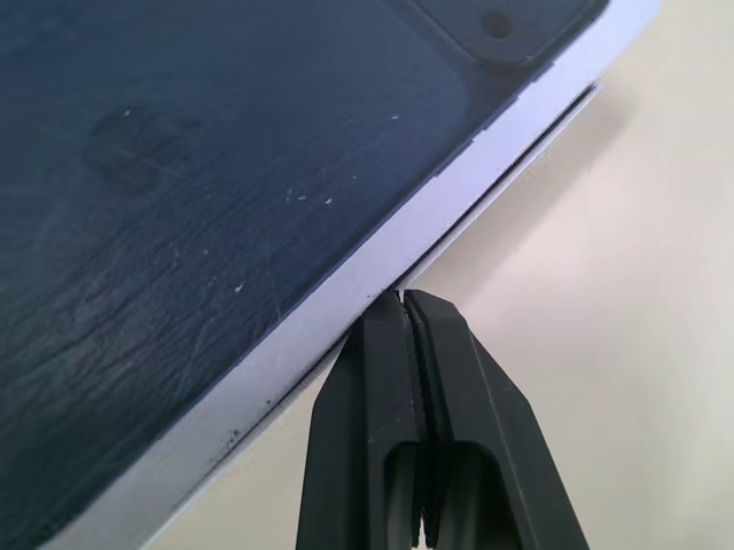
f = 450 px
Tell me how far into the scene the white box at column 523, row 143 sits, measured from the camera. 9.8 cm
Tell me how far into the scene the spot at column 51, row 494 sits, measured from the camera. 7.1 cm
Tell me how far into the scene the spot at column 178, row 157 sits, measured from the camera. 9.0 cm
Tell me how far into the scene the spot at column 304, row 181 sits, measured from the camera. 9.4 cm
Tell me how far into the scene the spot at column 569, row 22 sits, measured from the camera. 11.1 cm
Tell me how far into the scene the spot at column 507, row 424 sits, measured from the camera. 6.4 cm
